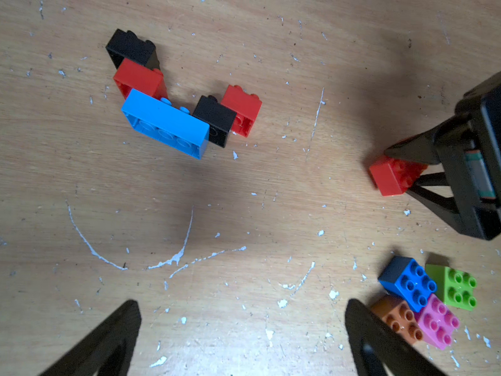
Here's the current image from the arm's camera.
Does a 4 centimetres forward stroke of the gripper carry the fingertips past the long light-blue brick at pixel <162, 125>?
(1) No
(2) Yes
Answer: (1)
In camera terms, the target is the build at pixel <180, 124>: what left/right, up/down and forward/back move should the long light-blue brick at pixel <162, 125> make to get there? Answer in cm.
Answer: 1.3 centimetres right, 0.2 centimetres up, 0.2 centimetres forward
